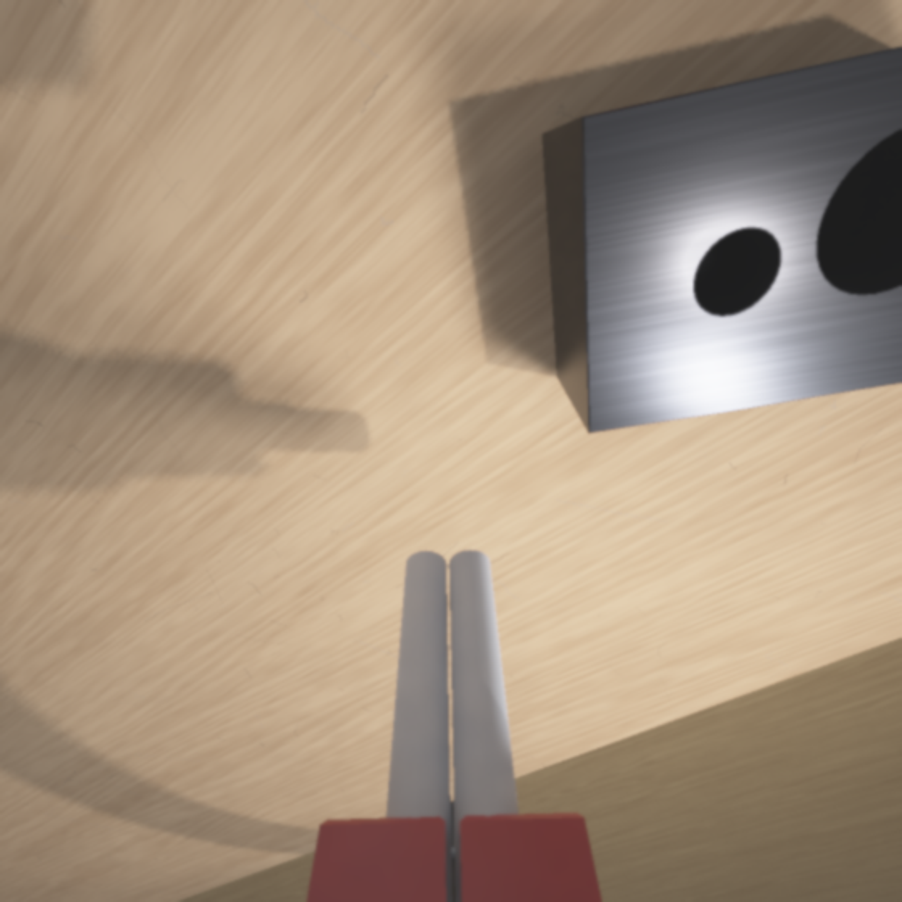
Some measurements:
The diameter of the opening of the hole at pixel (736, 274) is 23 mm.
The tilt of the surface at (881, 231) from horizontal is 90°.
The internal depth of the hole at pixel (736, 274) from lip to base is 20 mm.
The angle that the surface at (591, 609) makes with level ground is 0°.
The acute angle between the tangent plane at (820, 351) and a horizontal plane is 0°.
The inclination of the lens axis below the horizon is 58°.
